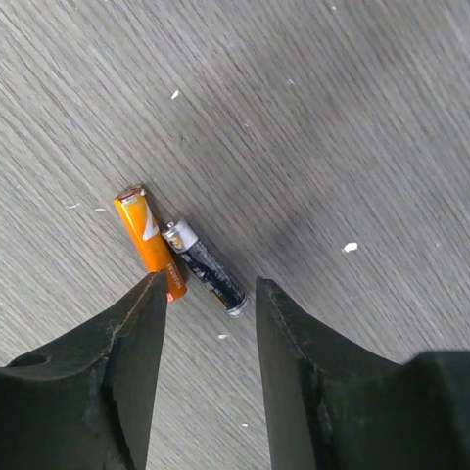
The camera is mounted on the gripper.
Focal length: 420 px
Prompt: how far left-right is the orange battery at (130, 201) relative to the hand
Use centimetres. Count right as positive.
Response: -2.6

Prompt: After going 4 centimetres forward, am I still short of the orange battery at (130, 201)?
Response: Nope.

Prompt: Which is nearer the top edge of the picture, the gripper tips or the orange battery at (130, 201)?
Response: The orange battery at (130, 201).

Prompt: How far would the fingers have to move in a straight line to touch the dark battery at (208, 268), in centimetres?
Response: 0.7

